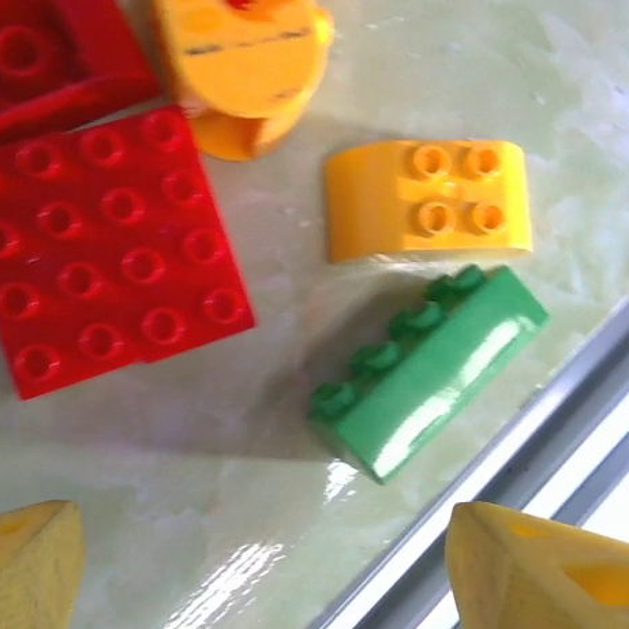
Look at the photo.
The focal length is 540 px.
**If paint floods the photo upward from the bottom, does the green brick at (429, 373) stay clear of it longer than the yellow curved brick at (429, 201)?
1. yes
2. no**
2

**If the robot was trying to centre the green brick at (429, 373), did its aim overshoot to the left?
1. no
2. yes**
2

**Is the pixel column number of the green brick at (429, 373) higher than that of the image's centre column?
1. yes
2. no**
1

